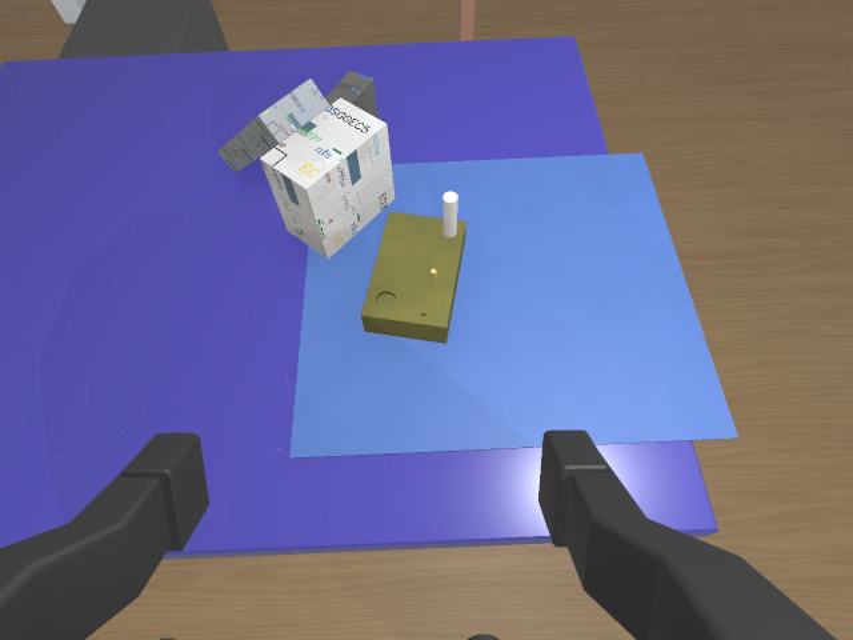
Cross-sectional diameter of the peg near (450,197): 1.2 cm
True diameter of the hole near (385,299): 1.7 cm
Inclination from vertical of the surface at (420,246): 90°
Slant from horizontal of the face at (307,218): 90°
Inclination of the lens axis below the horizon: 60°
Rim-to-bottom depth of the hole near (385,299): 0.4 cm
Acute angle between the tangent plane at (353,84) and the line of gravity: 90°
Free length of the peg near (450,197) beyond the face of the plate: 4.5 cm
